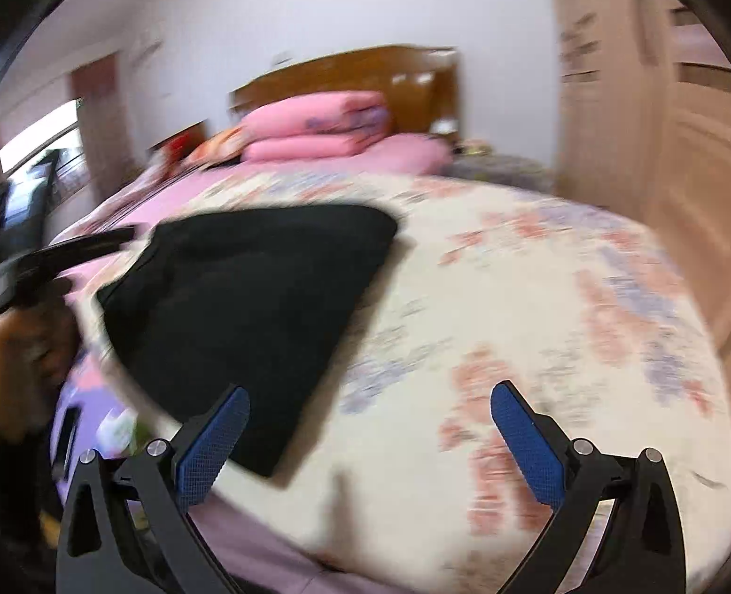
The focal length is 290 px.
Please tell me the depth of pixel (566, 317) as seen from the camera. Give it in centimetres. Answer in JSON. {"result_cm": 22.0}
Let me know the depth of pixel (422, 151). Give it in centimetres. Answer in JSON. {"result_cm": 117.2}
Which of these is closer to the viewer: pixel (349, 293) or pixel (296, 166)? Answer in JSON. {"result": "pixel (349, 293)"}
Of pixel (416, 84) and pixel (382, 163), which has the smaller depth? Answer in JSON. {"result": "pixel (382, 163)"}
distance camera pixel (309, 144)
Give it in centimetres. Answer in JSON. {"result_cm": 118.0}
